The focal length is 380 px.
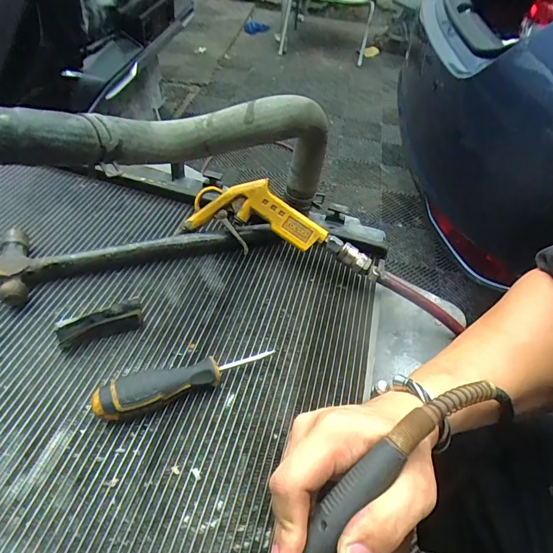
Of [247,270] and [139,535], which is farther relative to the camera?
[247,270]

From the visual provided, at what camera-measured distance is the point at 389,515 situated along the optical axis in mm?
207

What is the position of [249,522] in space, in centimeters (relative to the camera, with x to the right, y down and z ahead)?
(-1.9, 17.4, 27.2)

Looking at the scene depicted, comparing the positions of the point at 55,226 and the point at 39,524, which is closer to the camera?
the point at 39,524

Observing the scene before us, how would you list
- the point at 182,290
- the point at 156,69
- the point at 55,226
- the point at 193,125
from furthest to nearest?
the point at 156,69
the point at 55,226
the point at 182,290
the point at 193,125

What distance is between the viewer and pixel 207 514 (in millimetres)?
272

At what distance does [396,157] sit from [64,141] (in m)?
1.691

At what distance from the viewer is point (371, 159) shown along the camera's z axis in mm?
1836

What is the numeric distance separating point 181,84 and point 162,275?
204.4 centimetres

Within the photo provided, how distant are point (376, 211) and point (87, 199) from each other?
50.01 inches

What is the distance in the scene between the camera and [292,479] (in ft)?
0.706

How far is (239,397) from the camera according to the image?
333 mm

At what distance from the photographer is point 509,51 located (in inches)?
28.34

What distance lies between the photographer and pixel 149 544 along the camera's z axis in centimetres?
25.7

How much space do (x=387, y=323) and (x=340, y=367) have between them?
0.338 feet

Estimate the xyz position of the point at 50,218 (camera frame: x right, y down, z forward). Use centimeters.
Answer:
(-26.3, -6.8, 44.8)

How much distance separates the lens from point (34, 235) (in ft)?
1.423

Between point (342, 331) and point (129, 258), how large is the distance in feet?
0.780

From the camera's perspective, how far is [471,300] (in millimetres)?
1279

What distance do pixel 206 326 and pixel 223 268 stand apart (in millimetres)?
77

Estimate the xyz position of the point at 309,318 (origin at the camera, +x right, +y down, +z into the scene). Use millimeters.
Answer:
(34, 44, 405)

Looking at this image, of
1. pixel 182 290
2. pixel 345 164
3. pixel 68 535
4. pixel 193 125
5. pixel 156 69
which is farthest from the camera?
pixel 156 69

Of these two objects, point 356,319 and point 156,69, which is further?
point 156,69
